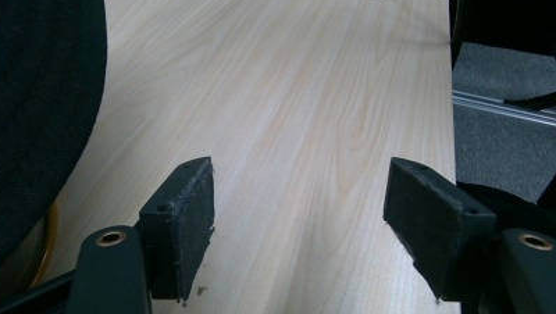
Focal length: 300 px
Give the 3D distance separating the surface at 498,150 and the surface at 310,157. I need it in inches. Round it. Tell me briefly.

~47 in

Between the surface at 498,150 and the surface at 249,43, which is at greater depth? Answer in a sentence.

The surface at 498,150, it's more distant.

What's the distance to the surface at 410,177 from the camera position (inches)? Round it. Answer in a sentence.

I'd say 4 in.

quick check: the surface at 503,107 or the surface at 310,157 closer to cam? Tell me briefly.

the surface at 310,157

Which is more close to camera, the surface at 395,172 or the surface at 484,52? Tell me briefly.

the surface at 395,172

